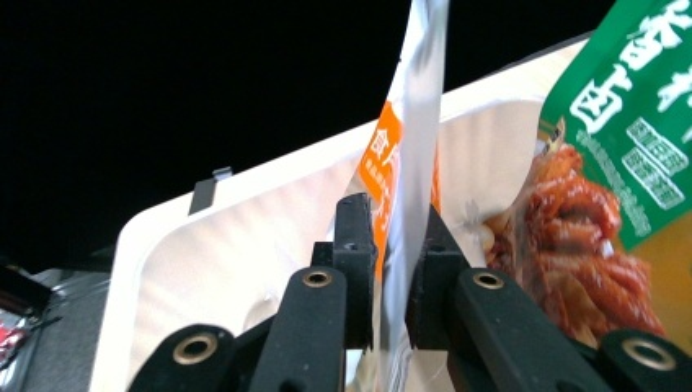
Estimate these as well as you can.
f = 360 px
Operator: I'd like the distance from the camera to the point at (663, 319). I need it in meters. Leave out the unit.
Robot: 0.102
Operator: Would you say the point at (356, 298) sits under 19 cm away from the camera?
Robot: yes
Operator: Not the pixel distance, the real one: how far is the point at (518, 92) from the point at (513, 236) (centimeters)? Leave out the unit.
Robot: 19.1
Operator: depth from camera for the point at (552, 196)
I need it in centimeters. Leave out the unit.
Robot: 16.8
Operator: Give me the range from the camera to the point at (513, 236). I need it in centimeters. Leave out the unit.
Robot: 20.3
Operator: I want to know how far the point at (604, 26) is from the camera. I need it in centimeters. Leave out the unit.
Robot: 15.8
